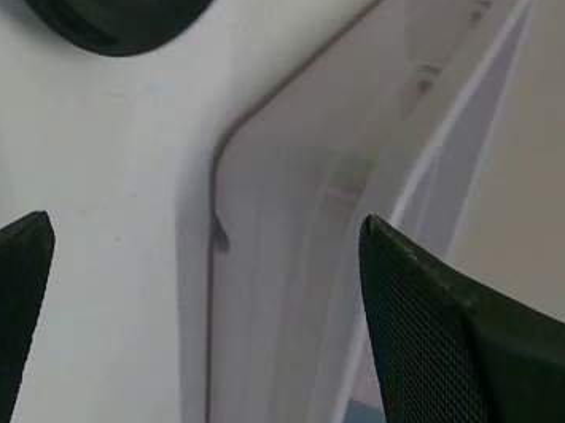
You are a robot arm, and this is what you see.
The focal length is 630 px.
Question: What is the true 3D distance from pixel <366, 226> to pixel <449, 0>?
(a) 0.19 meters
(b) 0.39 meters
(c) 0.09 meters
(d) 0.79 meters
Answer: b

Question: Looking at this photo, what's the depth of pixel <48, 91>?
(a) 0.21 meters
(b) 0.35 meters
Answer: a

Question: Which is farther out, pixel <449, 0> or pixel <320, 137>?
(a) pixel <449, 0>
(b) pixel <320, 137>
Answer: a

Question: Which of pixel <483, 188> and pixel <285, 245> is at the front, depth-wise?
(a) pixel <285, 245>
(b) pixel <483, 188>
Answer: a

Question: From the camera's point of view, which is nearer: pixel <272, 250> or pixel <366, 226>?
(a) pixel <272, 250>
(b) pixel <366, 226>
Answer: b

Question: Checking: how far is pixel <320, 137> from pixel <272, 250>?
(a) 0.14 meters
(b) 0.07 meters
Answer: b

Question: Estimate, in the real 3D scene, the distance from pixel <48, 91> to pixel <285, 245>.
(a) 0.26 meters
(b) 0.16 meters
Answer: b

